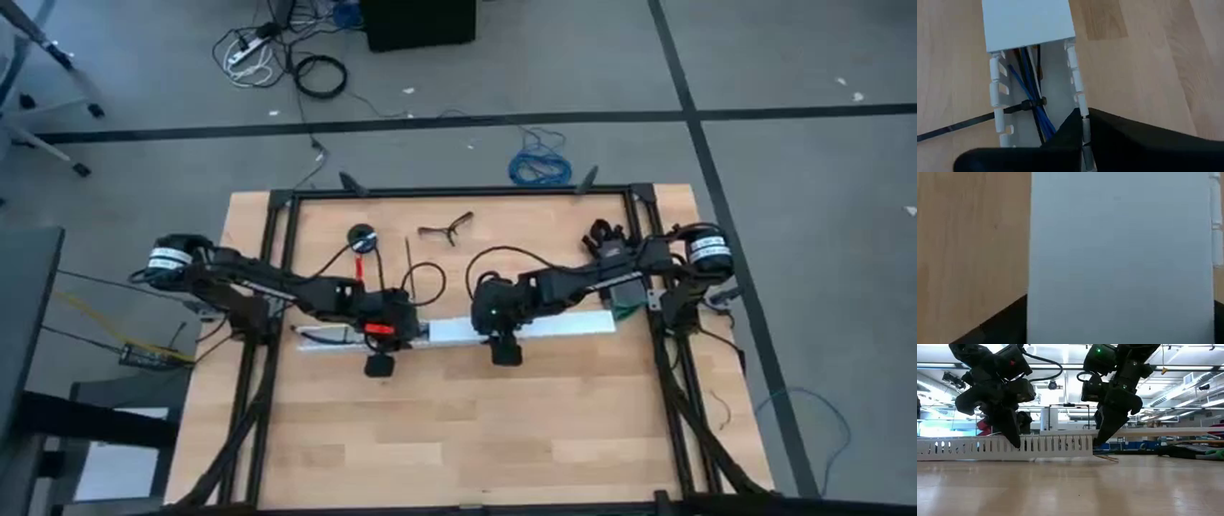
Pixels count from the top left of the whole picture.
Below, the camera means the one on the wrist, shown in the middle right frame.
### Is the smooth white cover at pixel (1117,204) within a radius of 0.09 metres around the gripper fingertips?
yes

